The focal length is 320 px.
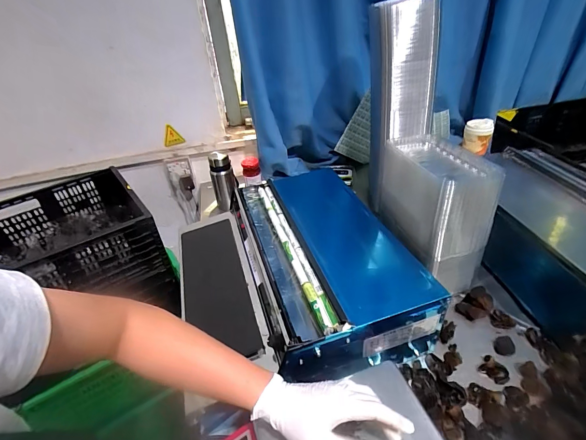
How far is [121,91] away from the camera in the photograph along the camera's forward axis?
1.33 metres

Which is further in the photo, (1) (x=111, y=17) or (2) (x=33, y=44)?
(2) (x=33, y=44)

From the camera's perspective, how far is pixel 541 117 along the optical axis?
1432mm

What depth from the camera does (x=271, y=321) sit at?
22.29 inches

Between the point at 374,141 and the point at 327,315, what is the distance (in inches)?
34.28

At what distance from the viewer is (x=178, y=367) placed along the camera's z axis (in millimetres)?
380

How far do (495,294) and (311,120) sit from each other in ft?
2.57

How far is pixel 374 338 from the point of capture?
20.45 inches

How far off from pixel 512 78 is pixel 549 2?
295 millimetres

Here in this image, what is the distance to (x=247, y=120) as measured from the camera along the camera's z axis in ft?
3.94

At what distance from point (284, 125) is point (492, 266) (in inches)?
29.85

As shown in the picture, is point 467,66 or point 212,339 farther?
point 467,66

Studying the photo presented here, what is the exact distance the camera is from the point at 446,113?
123.1 centimetres

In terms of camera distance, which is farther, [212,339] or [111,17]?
[111,17]

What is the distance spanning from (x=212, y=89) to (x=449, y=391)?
1.12 m

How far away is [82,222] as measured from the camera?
3.552 ft

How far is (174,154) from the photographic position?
3.783 feet

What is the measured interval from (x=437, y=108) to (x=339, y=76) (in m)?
0.38

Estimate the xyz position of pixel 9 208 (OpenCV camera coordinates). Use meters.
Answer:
(-0.864, -0.036, 0.983)

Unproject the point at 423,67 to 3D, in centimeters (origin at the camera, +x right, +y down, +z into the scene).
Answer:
(30.4, -35.5, 75.0)

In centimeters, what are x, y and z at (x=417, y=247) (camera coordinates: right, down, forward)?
(25.2, 5.6, 65.4)

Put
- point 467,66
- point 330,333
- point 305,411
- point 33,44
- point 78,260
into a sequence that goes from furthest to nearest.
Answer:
point 467,66, point 33,44, point 78,260, point 330,333, point 305,411

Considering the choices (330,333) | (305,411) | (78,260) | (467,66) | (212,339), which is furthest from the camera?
(467,66)
